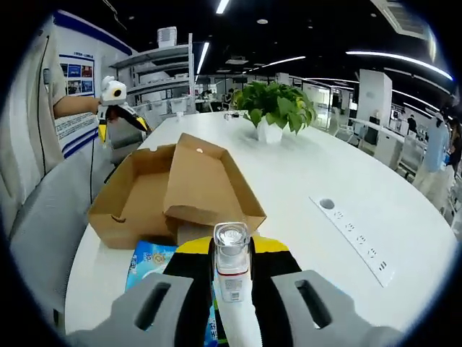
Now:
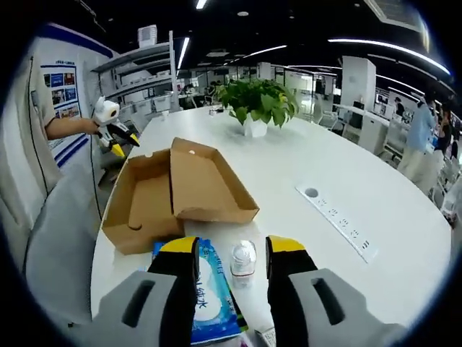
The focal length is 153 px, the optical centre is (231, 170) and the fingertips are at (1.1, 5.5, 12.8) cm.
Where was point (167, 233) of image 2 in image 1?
[154, 231]
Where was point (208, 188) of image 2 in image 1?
[212, 189]
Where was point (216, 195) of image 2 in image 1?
[219, 198]
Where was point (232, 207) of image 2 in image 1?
[235, 211]
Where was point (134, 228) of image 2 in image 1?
[118, 219]
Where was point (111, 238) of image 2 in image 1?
[95, 227]
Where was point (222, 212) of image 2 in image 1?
[222, 216]
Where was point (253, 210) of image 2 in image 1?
[260, 217]
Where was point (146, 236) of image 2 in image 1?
[135, 231]
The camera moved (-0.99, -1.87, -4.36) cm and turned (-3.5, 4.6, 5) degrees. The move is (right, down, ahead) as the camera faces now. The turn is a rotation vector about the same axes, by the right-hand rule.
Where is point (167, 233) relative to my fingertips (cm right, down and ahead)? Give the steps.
Same point in image 1: (154, 231)
Lens distortion: large, but it has little effect on this depth
Without the rotation = (154, 231) rotated by (3.5, -4.6, -5) degrees = (145, 230)
Disparity in x = 145 - 167 = -22 px
Pixels from centre = 145 - 231 = -86 px
Depth = (focal length * move right - pixels from centre * move ahead) / disparity = (153 * (-0.99) - (-86) * (-4.36)) / (-22) = (-151.47 - 374.96) / (-22) = -526.43 / (-22) = 23.9 cm
Right of the camera: about -11.6 cm
Down from the camera: about 11.2 cm
From the fingertips = (right, down, depth) - fingertips = (-11.6, 11.2, 23.9) - (1.1, 5.5, 12.8) = (-12.7, 5.7, 11.1) cm
If I closed now, would that point be between the fingertips? no
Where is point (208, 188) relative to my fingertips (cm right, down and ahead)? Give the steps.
Same point in image 1: (212, 189)
Lens distortion: small
Without the rotation = (212, 189) rotated by (3.5, -4.6, -5) degrees = (201, 182)
Disparity in x = 201 - 208 = -7 px, too small to triangulate
Estimated depth: about 35.0 cm
Right of the camera = (x - centre x) * depth / focal length = (208 - 231) * 35.0 / 153 = -5.3 cm
Down from the camera = (y - centre y) * depth / focal length = (188 - 170) * 35.0 / 153 = 4.1 cm
From the fingertips = (right, down, depth) - fingertips = (-5.3, 4.1, 35.0) - (1.1, 5.5, 12.8) = (-6.4, -1.4, 22.2) cm
If I closed now, would that point be between the fingertips? no
